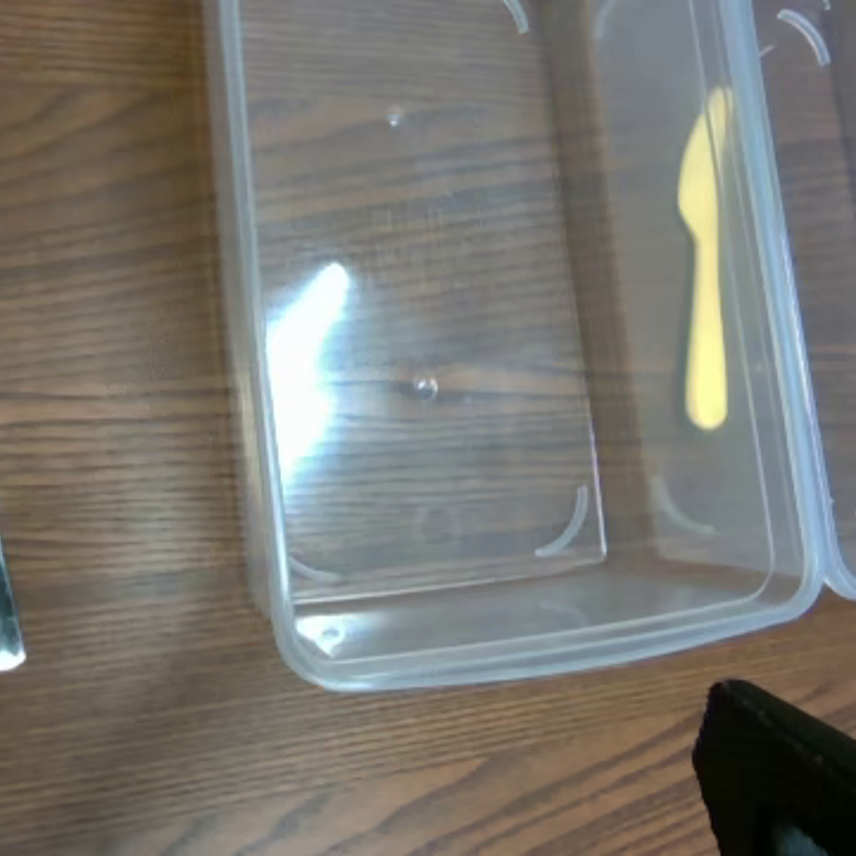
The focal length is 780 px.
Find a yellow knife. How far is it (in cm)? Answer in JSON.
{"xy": [707, 384], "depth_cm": 29.6}
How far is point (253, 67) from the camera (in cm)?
32.5
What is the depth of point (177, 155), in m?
0.31
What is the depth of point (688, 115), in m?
0.29
